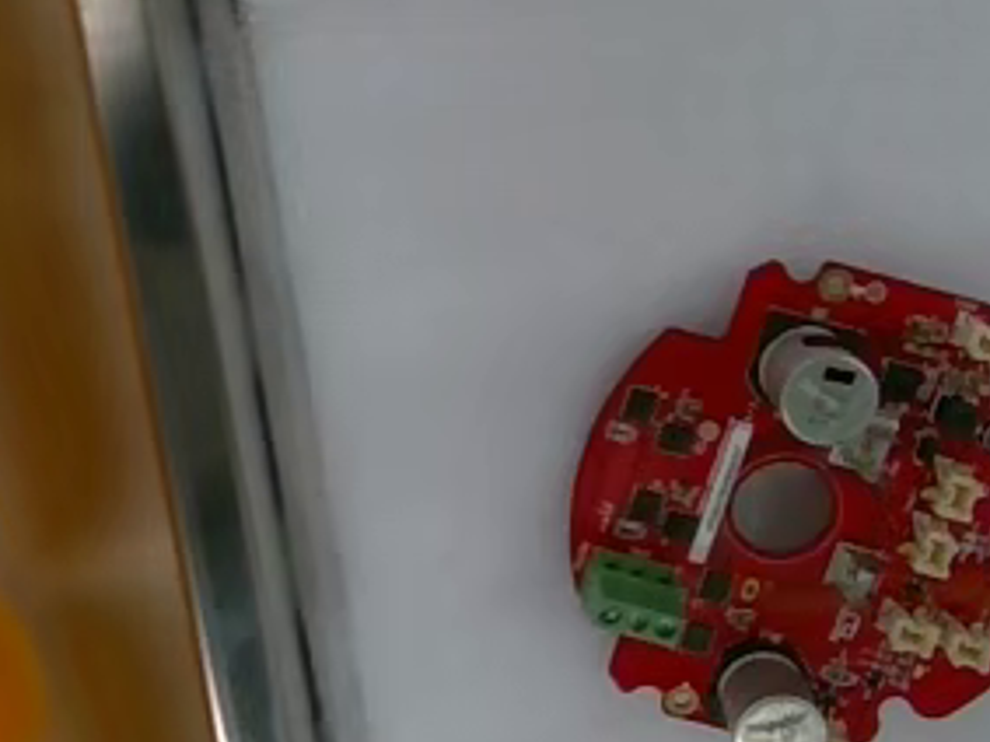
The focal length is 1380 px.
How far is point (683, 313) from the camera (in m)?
0.243
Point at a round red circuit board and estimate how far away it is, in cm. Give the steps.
Position in the image: (865, 484)
Opposite edges: (793, 661), (889, 277)
Apparent span = sqrt((889 - 793)^2 + (661 - 277)^2) = 396 px
True span: about 7.4 cm
Depth = focal length * true span / apparent span = 1380 * 7.4 / 396 = 25.8 cm
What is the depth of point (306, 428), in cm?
24.2
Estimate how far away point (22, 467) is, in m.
0.243
